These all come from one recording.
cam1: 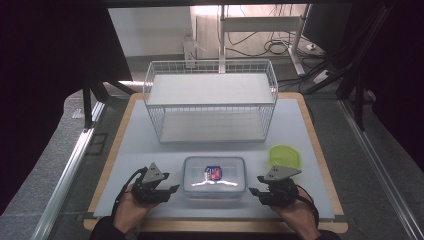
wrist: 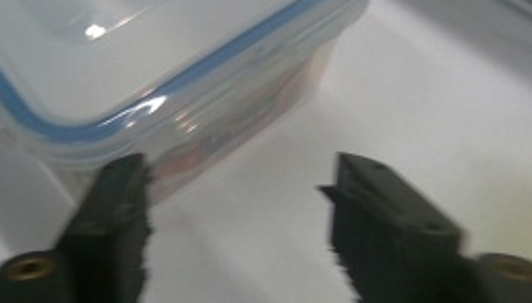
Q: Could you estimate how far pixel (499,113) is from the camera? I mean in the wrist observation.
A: 20.4 cm.
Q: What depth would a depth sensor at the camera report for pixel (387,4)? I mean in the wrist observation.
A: 23.1 cm.
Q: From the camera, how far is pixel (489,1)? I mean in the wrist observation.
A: 24.0 cm.
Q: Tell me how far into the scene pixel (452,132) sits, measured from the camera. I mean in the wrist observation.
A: 19.5 cm.
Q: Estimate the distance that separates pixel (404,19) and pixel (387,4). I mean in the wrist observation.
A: 1.1 cm.
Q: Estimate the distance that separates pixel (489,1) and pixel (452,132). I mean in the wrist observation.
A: 8.6 cm.
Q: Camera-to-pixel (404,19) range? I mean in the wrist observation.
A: 22.7 cm.
